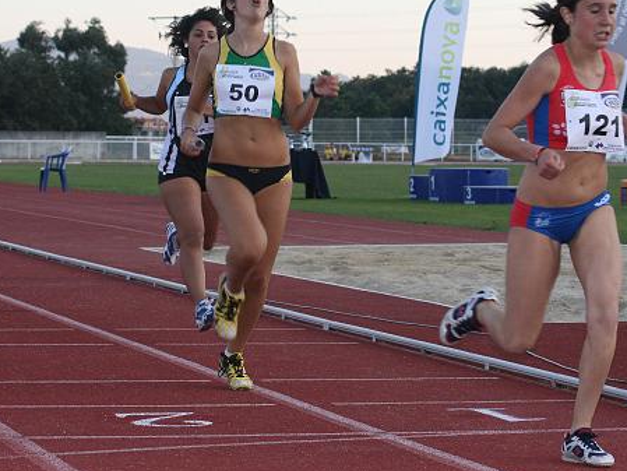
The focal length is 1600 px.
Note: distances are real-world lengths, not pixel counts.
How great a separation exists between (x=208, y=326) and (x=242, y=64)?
1885 millimetres

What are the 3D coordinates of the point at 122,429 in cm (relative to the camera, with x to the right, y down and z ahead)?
(-83, 84, 693)

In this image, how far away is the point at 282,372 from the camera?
8.91 metres

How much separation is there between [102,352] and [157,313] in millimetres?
2201

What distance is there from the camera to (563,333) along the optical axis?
11.0 meters

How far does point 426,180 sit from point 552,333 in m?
22.8

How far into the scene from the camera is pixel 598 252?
644 centimetres

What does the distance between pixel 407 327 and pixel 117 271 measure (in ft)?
14.8

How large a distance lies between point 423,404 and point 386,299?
17.2 ft

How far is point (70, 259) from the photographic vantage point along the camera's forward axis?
16.4 m

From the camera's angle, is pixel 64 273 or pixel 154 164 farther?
pixel 154 164

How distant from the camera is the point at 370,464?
6219 mm

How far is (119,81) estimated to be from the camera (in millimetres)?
10216

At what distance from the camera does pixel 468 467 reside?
621 centimetres

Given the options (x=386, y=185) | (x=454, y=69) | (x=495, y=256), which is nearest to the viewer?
(x=495, y=256)

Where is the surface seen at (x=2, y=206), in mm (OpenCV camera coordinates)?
(-5969, -562, 30676)

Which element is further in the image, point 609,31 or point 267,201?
point 267,201

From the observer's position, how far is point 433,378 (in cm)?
881

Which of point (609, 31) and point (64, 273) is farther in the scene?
point (64, 273)

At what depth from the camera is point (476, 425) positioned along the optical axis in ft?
23.8

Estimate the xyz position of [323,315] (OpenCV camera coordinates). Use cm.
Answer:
(7, 59, 1184)

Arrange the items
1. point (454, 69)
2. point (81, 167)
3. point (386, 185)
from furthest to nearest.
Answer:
point (81, 167), point (386, 185), point (454, 69)

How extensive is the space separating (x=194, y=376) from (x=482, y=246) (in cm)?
1038
